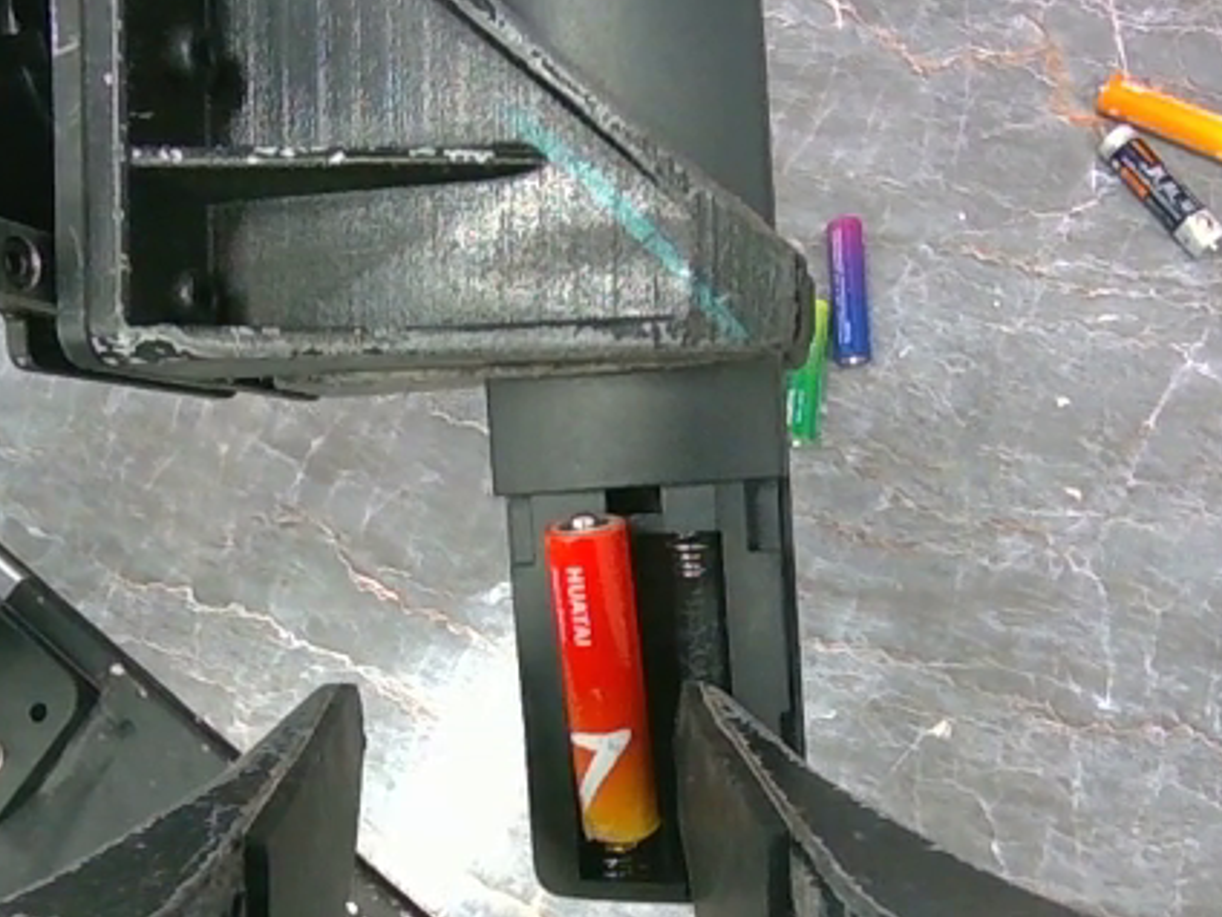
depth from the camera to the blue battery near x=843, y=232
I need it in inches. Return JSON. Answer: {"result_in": 13}
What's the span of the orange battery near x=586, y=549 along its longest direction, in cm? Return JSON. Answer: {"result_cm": 4}
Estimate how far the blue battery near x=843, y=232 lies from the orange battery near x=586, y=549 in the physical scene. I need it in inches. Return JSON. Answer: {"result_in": 9}
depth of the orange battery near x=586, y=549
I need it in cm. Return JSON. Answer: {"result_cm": 14}
